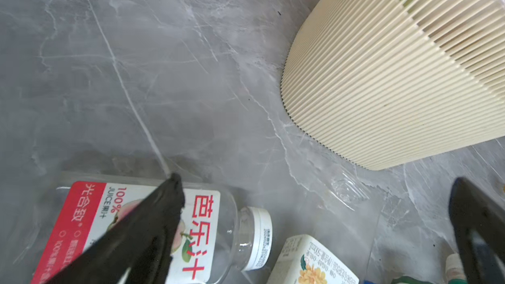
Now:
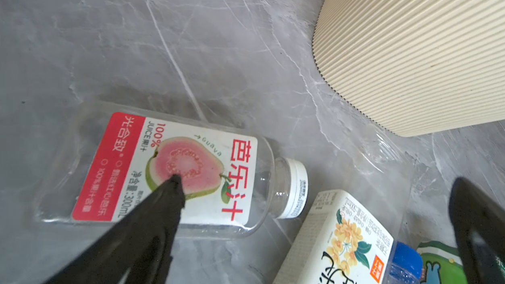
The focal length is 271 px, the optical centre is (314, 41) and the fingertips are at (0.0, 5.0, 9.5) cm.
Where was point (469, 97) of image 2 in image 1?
[423, 131]
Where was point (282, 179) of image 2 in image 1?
[247, 230]
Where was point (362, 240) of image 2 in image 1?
out of view
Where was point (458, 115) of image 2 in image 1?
[419, 146]
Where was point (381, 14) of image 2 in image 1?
[336, 59]
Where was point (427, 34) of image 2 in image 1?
[376, 78]
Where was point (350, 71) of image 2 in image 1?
[316, 112]
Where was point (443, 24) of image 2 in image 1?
[387, 68]
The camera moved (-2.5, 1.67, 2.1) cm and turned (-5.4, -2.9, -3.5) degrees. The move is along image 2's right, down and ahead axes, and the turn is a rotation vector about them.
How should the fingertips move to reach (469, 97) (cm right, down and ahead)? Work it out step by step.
Match in image 1: (423, 131)
Lens distortion: small
Corrected for the turn = (423, 131) rotated by (5.4, 2.9, 3.5) degrees = (431, 112)
Parallax in x = 431 - 469 = -38 px
Pixels from centre = 431 - 314 = 117 px
Depth = (focal length * move right - pixels from centre * move ahead) / parallax = (271 * (-2.5) - 117 * 2.1) / (-38) = (-677.5 - 245.7) / (-38) = -923.2 / (-38) = 24.3 cm
Right of the camera ≈ 13.9 cm
Down from the camera ≈ 4.7 cm
From the fingertips = (right, down, depth) - fingertips = (13.9, 4.7, 24.3) - (0.0, 5.0, 9.5) = (13.9, -0.3, 14.8) cm
Is that point where the fingertips would close? no
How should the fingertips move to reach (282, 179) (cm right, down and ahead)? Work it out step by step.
Match in image 1: (247, 230)
Lens distortion: small
Corrected for the turn = (247, 230) rotated by (5.4, 2.9, 3.5) degrees = (255, 189)
Parallax in x = 255 - 282 = -27 px
Pixels from centre = 255 - 314 = -59 px
Depth = (focal length * move right - pixels from centre * move ahead) / parallax = (271 * (-2.5) - (-59) * 2.1) / (-27) = (-677.5 - (-123.9)) / (-27) = -553.6 / (-27) = 20.5 cm
Right of the camera ≈ -2.4 cm
Down from the camera ≈ 9.8 cm
From the fingertips = (right, down, depth) - fingertips = (-2.4, 9.8, 20.5) - (0.0, 5.0, 9.5) = (-2.4, 4.8, 11.0) cm
Is that point where the fingertips would close? no
